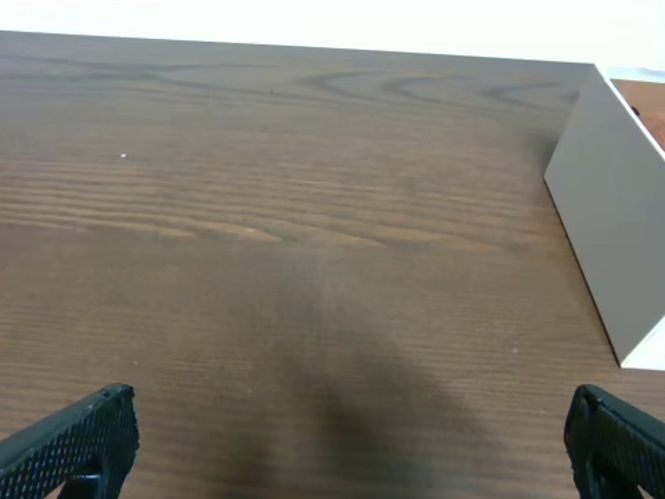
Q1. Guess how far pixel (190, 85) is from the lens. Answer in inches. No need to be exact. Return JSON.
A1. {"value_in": 19}

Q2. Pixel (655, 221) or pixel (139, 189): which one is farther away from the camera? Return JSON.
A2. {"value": "pixel (139, 189)"}

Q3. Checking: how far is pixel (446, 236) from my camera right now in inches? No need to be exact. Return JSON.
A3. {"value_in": 13}

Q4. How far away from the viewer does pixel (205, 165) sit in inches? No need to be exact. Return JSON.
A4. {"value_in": 15}

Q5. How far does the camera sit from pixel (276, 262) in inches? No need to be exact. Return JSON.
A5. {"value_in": 12}

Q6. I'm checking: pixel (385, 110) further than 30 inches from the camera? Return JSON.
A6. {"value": false}

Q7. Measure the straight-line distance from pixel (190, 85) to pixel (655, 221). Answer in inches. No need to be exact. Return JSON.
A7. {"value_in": 17}

